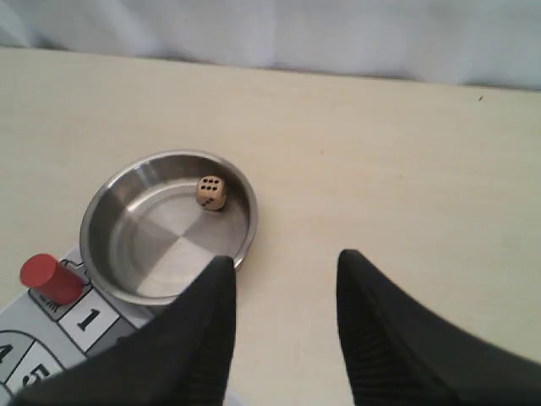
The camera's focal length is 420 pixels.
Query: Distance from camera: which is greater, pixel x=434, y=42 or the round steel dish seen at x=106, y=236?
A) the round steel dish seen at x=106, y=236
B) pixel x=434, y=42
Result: B
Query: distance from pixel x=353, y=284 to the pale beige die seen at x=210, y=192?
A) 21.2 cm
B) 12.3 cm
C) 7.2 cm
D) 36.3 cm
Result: D
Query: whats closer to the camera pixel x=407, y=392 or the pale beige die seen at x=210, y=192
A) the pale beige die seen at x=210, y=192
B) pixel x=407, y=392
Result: B
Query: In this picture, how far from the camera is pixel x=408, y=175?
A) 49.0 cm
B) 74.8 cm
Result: A
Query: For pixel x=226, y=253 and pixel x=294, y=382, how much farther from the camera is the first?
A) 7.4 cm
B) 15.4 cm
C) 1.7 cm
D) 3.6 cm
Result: A
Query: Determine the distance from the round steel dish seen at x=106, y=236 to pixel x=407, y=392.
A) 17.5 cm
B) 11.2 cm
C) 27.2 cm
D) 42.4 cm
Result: D
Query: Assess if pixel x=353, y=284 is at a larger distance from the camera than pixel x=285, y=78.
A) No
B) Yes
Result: A
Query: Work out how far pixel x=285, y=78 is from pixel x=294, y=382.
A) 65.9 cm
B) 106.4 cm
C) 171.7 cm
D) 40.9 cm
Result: D
